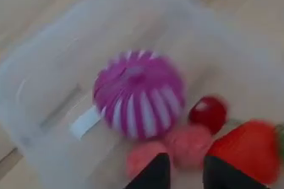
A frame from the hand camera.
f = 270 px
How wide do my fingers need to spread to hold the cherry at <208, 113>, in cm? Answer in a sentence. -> Edge to edge, the cherry at <208, 113> spans 2.2 centimetres.
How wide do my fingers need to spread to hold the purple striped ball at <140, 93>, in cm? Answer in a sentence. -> Edge to edge, the purple striped ball at <140, 93> spans 5.2 centimetres.
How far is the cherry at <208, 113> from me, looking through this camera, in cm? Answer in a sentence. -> The camera is separated from the cherry at <208, 113> by 16.5 centimetres.
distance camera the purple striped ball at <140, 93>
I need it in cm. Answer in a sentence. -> The camera sees the purple striped ball at <140, 93> at a depth of 14.8 centimetres.
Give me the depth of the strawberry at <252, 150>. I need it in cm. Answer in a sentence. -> The depth of the strawberry at <252, 150> is 14.2 centimetres.
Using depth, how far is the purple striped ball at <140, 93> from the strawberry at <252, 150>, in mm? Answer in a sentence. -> The Euclidean distance from the purple striped ball at <140, 93> to the strawberry at <252, 150> measures 66 millimetres.
